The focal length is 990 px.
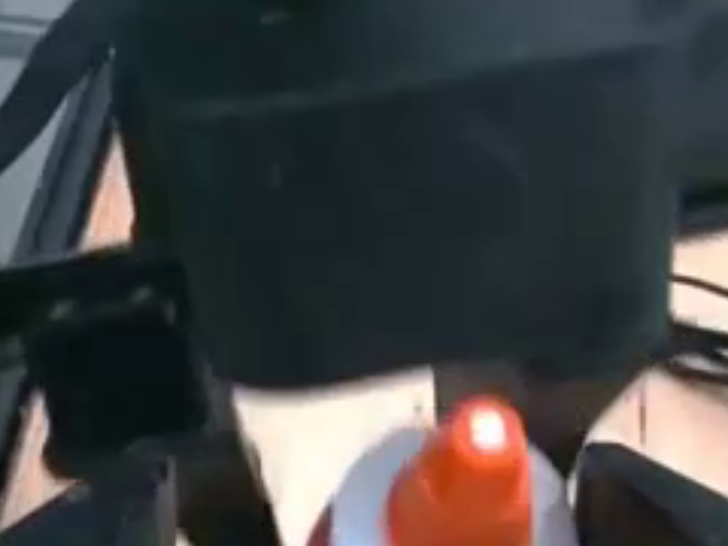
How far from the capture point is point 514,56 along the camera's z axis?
0.092 metres

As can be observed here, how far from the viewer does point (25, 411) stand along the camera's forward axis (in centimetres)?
36.4

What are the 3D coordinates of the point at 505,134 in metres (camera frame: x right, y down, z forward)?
(0.013, -0.013, 0.096)

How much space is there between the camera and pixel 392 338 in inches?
4.18

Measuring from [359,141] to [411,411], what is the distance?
29.5cm

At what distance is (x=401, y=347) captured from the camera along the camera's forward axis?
0.349 ft

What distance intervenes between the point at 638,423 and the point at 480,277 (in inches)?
12.11

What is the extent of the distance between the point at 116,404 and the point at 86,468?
11 millimetres

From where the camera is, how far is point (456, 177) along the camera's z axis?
9.7 centimetres

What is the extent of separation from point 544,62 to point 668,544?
4.4 centimetres

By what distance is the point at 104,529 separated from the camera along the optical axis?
83 mm

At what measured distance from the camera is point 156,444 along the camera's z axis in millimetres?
146

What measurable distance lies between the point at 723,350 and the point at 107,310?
0.327 m

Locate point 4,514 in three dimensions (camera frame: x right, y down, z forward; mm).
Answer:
(-128, 86, 336)

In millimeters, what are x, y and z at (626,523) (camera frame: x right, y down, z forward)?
(24, 23, 92)

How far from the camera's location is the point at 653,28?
95 mm

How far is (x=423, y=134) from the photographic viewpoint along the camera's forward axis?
0.095 m
